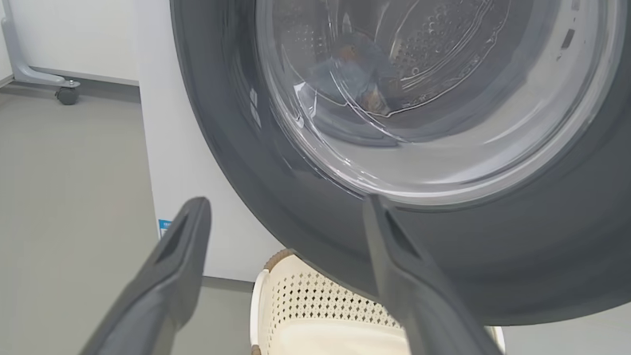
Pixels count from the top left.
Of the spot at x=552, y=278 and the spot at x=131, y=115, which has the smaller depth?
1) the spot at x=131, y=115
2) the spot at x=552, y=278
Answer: 2
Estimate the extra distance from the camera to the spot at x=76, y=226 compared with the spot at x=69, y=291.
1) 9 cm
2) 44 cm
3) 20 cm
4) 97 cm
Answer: 1
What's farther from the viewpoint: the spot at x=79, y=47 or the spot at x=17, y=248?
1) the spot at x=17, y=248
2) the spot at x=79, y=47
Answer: 2
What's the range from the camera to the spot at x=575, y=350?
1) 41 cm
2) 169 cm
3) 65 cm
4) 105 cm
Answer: 3
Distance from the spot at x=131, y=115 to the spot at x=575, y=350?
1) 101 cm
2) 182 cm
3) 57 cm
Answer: 1
